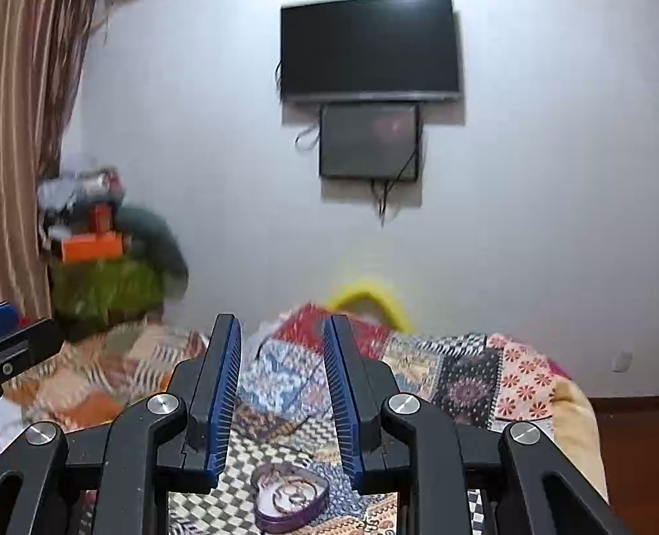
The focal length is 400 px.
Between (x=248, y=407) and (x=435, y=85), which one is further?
(x=435, y=85)

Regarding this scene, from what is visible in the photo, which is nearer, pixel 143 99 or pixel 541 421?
pixel 541 421

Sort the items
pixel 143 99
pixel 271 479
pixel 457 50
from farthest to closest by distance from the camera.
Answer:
pixel 143 99 > pixel 457 50 > pixel 271 479

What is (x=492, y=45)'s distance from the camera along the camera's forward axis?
1.33m

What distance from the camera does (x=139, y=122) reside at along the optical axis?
185.1 centimetres

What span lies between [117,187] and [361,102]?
1.21m

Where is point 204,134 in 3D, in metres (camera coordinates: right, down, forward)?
(-0.581, -0.626, 1.760)

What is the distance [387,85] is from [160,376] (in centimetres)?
129.6

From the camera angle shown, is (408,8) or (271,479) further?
(408,8)

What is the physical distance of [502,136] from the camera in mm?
1410

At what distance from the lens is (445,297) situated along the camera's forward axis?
1.62 meters

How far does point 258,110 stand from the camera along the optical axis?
1.67 meters

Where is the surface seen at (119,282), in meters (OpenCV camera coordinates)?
(-0.935, 0.082, 1.640)

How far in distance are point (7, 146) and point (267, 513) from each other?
2.00 meters

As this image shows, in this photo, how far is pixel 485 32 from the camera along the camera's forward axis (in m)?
1.32

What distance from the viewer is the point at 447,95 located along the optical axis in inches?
53.93

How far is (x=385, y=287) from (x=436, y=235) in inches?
11.98

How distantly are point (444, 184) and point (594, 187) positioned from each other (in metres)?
0.64

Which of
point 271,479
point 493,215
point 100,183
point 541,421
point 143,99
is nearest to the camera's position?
point 271,479

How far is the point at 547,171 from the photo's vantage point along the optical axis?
4.544 ft

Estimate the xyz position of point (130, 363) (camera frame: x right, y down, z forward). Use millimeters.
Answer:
(-611, 315, 1130)

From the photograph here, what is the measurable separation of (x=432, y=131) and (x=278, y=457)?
133.1 cm

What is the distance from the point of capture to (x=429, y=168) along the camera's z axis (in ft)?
4.99
